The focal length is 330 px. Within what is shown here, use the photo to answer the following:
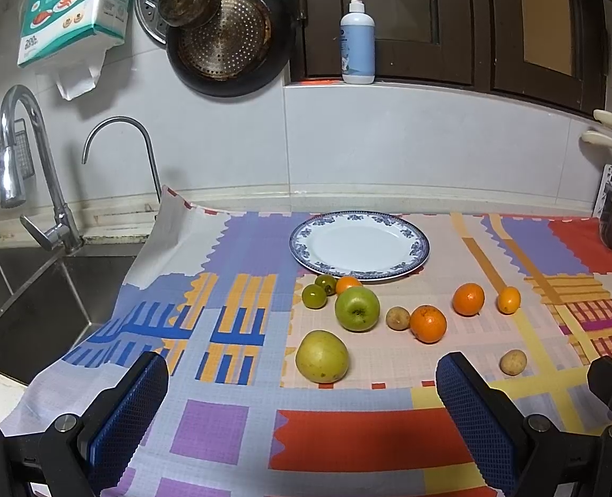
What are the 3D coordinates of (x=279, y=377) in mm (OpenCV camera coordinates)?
(-26, 126, 300)

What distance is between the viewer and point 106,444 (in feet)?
0.192

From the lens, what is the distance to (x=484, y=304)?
1.236ft

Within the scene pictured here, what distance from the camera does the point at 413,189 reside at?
0.592m

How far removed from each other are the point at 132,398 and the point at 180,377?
0.826ft

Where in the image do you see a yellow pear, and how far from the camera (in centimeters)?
(322, 356), 27.5 centimeters

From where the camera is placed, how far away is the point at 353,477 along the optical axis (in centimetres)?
20.5

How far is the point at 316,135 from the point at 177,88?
0.275m

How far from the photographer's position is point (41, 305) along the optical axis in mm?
485

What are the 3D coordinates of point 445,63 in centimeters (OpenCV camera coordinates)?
(27.1, -36.4, 52.3)

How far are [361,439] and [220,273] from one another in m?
0.314

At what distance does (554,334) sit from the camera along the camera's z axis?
0.312 m

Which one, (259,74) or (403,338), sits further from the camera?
(259,74)

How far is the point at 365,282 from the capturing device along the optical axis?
0.431m

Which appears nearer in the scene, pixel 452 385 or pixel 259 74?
pixel 452 385

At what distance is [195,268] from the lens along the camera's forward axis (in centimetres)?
48.3

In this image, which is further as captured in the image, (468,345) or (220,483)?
(468,345)

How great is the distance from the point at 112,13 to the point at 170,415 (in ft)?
2.004

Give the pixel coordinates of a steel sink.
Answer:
(13, 305)

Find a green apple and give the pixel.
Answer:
[356, 308]

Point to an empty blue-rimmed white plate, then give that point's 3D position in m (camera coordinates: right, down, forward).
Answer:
[404, 229], at (0.169, -0.033, 0.542)

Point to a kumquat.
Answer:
[508,299]

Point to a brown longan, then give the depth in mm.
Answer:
[513, 362], 267 mm
